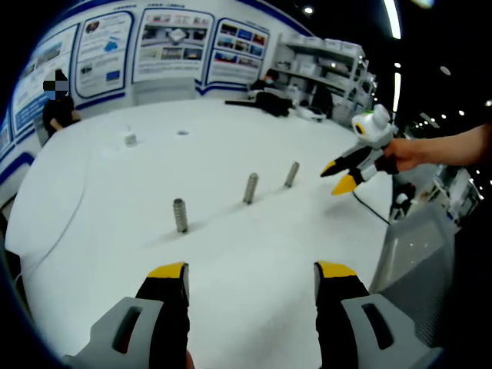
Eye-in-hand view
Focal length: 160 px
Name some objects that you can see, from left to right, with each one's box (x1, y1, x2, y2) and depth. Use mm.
- metal spring: [173, 198, 188, 233]; 179 mm
- metal spring: [243, 173, 258, 204]; 252 mm
- metal spring: [284, 161, 300, 188]; 343 mm
- small white bottle: [286, 84, 302, 107]; 2227 mm
- white storage box: [299, 62, 321, 77]; 1969 mm

